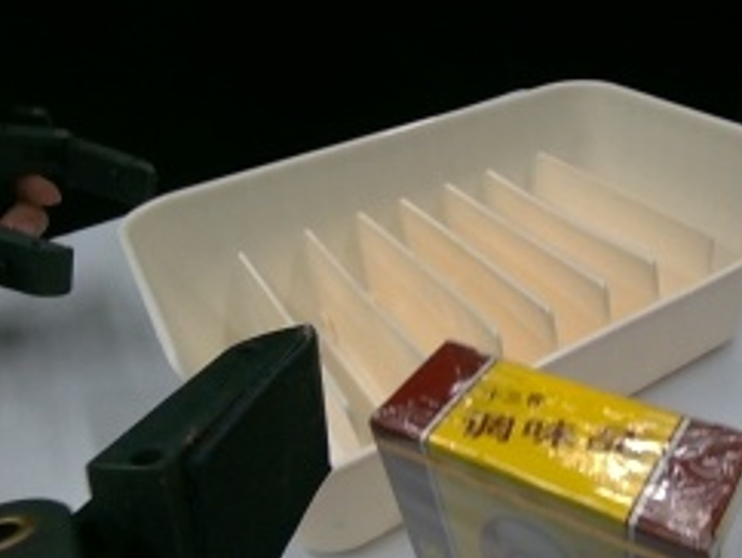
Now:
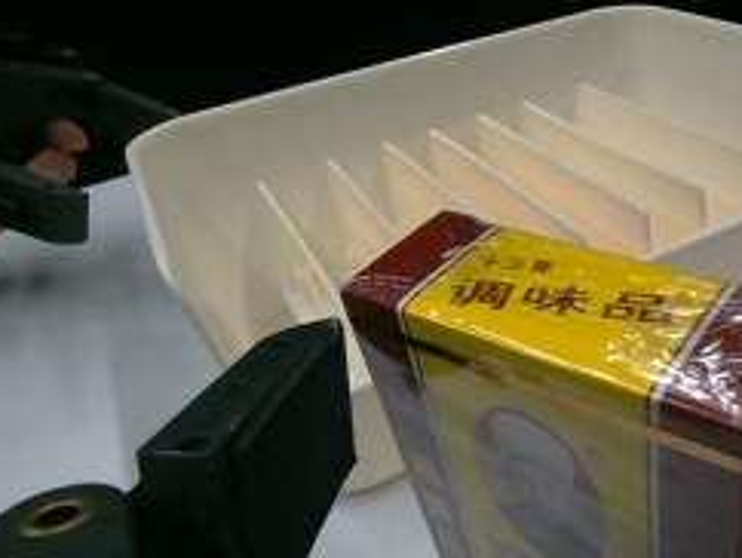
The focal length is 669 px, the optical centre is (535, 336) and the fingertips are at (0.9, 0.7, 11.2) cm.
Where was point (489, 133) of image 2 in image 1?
[456, 203]
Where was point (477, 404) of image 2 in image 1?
[485, 511]
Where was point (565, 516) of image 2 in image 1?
out of view
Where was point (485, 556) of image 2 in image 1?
out of view
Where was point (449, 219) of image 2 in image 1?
[453, 351]
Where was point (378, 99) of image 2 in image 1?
[353, 172]
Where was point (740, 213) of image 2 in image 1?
[689, 283]
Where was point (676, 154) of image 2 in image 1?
[629, 227]
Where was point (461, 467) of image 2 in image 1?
[467, 556]
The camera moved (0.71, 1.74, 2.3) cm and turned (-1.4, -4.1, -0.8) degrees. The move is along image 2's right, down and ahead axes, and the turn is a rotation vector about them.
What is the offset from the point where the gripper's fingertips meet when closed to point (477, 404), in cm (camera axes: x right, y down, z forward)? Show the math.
Same point in image 1: (485, 511)
Lens distortion: small
Without the rotation = (485, 511) rotated by (1.4, 4.1, 0.8) degrees = (531, 493)
Parallax in y = 493 - 404 = 89 px
Pixels from centre = 493 - 336 = 157 px
Depth = (focal length · move down - pixels from centre · move ahead) / parallax = (669 · 1.74 - 157 · 2.3) / 89 = (1164.06 - 361.1) / 89 = 802.96 / 89 = 9.0 cm
Right of the camera = (x - centre x) · depth / focal length = (477 - 535) · 9.0 / 669 = -0.8 cm
Down from the camera = (y - centre y) · depth / focal length = (404 - 336) · 9.0 / 669 = 0.9 cm
From the fingertips = (right, down, depth) - fingertips = (-0.8, 0.9, 9.0) - (0.9, 0.7, 11.2) = (-1.7, 0.2, -2.2) cm
Between the fingers? yes
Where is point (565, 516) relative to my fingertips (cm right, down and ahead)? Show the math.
Same point in image 1: out of view, so can't triangulate
Depth by eye ≈ 9.4 cm
Right of the camera = (x - centre x) · depth / focal length = (565 - 535) · 9.4 / 669 = 0.4 cm
Down from the camera = (y - centre y) · depth / focal length = (516 - 336) · 9.4 / 669 = 2.5 cm
From the fingertips = (right, down, depth) - fingertips = (0.4, 2.5, 9.4) - (0.9, 0.7, 11.2) = (-0.5, 1.8, -1.8) cm
Between the fingers? maybe
